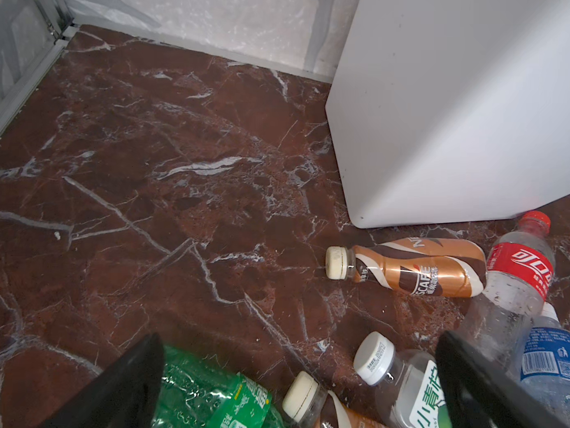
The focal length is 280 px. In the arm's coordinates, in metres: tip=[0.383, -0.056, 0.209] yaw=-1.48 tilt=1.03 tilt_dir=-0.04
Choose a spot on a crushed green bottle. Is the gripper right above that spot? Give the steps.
Crushed green bottle: at (212, 403)
Going straight down, the gripper lands at: (251, 365)
Gap right in the picture ≈ -0.029 m
Gap up in the picture ≈ -0.023 m
Picture right, in the arm's axes = (cos(yaw), sin(yaw)) = (cos(-1.48), sin(-1.48)) = (0.091, -0.996)
Picture up, in the arm's axes = (-sin(yaw), cos(yaw)) = (0.996, 0.091)
Move = gap right × picture right + gap up × picture up = -0.029 × (0.091, -0.996) + (-0.023) × (0.996, 0.091) = (-0.026, 0.027) m
New position = tip + move = (0.383, -0.056) + (-0.026, 0.027) = (0.357, -0.029) m
Length of the move = √((-0.026)² + 0.027²) = 0.037 m
Lined up (within 0.02 m)? 0.037 ≥ 0.02, so no
